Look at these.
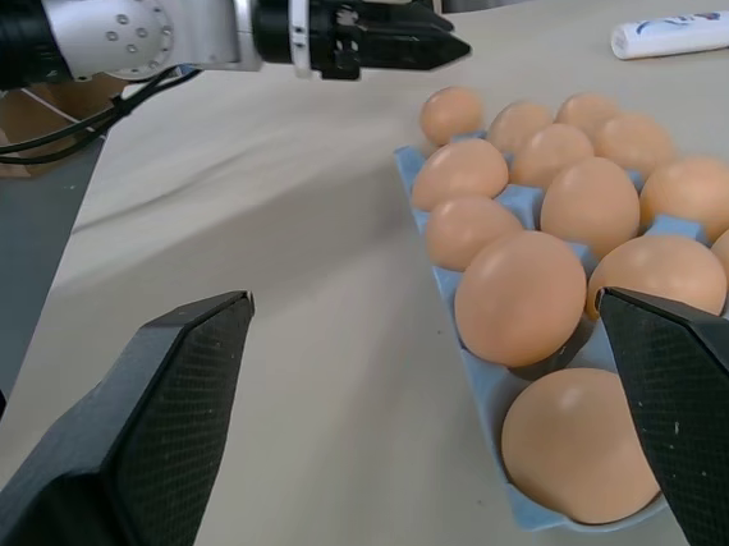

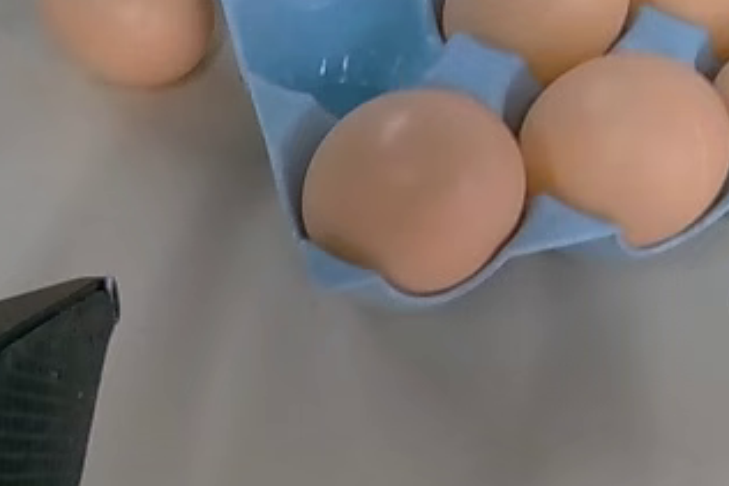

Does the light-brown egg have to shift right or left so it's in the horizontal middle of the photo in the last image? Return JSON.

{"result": "left"}

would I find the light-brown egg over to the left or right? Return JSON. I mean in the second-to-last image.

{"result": "right"}

